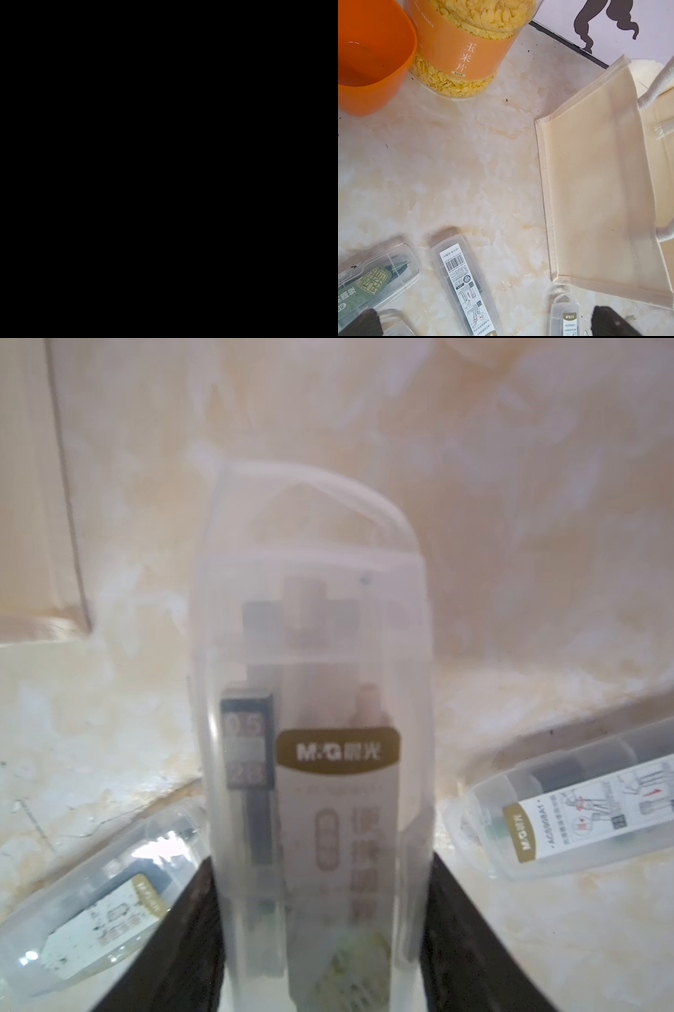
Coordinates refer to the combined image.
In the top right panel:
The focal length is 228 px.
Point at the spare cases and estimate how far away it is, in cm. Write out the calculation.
Location: (466, 292)
Endpoints: (453, 306), (489, 291)
Size in pixels = √((489 − 453)² + (306 − 291)²) = 39 px
Real size ≈ 4.4 cm
Distance from the camera = focal length × real size / size in pixels = 228 × 4.4 / 39 = 25.7 cm
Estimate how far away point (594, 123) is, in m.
0.279
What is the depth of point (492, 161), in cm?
32.3
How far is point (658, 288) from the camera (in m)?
0.204
